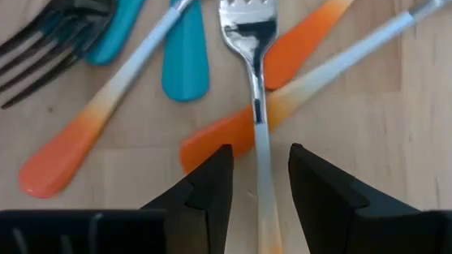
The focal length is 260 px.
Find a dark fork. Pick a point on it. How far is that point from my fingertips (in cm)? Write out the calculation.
Where the fingertips would meet: pixel (264, 154), depth ≈ 10.9 cm
Dark fork: pixel (73, 19), depth ≈ 10.6 cm
Ahead = object depth − fingertip depth = 10.6 − 10.9 = -0.3 cm
Right of the fingertips ≈ -7.8 cm
Down from the fingertips ≈ -5.5 cm
Total distance = √(ahead² + right² + down²) = √((-0.3)² + (-7.8)² + (-5.5)²) = 9.5 cm
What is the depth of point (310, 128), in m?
0.113
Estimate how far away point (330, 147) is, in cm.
11.3
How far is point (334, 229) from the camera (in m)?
0.069
